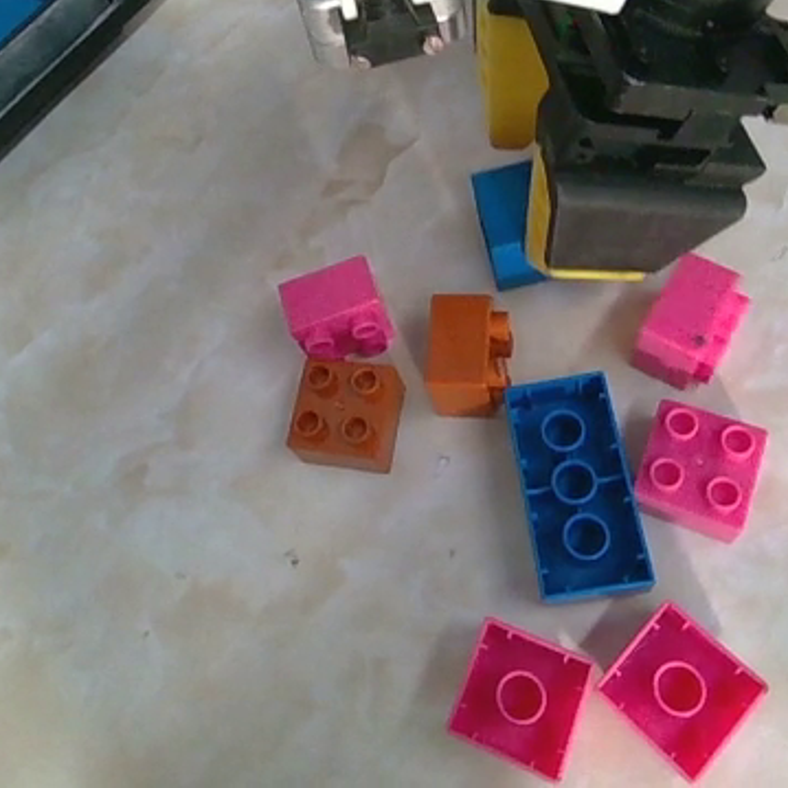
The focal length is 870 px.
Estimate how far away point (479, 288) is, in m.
0.314
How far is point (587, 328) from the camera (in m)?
0.299
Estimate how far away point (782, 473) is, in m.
0.263
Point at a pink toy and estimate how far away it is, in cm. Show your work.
Position in the image: (677, 683)
Opposite edges: (644, 733), (718, 646)
Size in the image = √((718 - 644)² + (733 - 646)²) = 114 px
Real size ≈ 3.0 cm
Distance from the camera = focal length × real size / size in the image = 870 × 3.0 / 114 = 22.9 cm
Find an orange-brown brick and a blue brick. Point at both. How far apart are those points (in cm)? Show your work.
Orange-brown brick: pixel (345, 415), depth ≈ 28.2 cm
Blue brick: pixel (576, 479), depth ≈ 26.0 cm
Offset in the image plane ≈ 7.2 cm
Depth offset = 28.2 - 26.0 = 2.2 cm
Distance = √(offset in the image plane² + depth offset²) = √(7.2² + 2.2²) = 7.5 cm
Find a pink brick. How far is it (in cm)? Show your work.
Position in the image: (696, 479)
Opposite edges: (682, 524), (718, 416)
Size in the image = √((718 - 682)² + (524 - 416)²) = 114 px
Real size ≈ 3.3 cm
Distance from the camera = focal length × real size / size in the image = 870 × 3.3 / 114 = 25.2 cm
